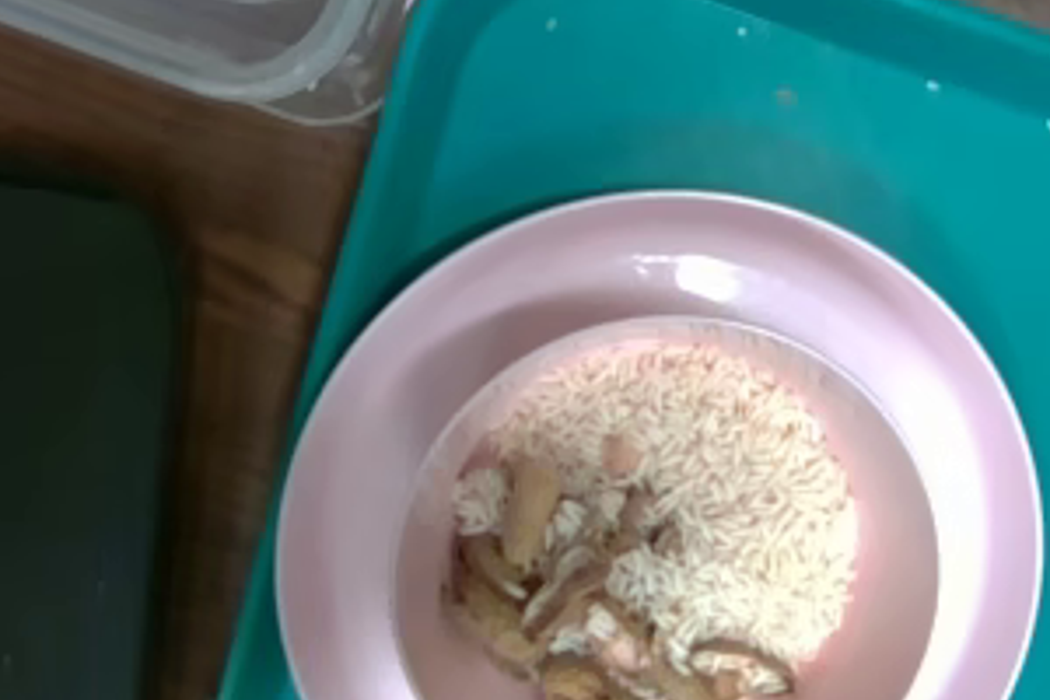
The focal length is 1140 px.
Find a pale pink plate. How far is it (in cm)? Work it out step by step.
Location: (645, 253)
Endpoints: (278, 556), (1041, 556)
Size in the image = 1041 - 278 = 763 px
Physical size: about 18.7 cm
Depth = focal length * physical size / size in the image = 1140 * 18.7 / 763 = 27.9 cm
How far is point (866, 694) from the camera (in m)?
0.268
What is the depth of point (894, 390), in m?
0.280
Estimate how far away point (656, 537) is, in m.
0.272
